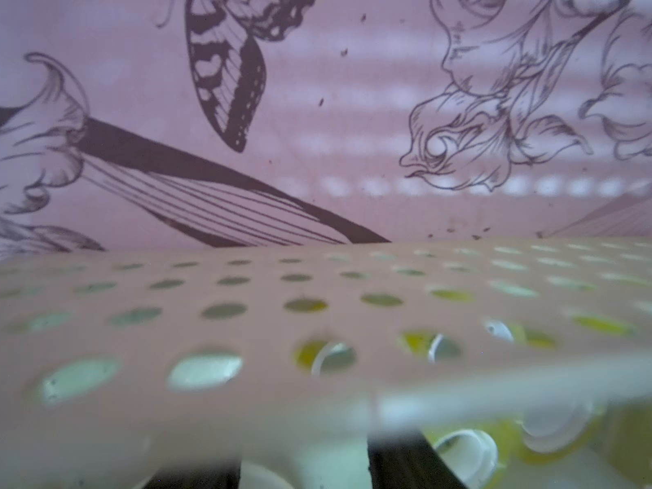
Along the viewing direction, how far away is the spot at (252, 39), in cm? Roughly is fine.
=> approx. 8 centimeters
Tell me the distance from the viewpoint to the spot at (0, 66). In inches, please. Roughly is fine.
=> approx. 3 inches
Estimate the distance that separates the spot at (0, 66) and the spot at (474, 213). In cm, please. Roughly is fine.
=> approx. 16 centimeters
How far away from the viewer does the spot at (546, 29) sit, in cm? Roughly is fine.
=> approx. 10 centimeters
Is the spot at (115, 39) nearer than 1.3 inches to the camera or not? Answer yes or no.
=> no
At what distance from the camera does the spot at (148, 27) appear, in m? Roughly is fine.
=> approx. 0.08 meters
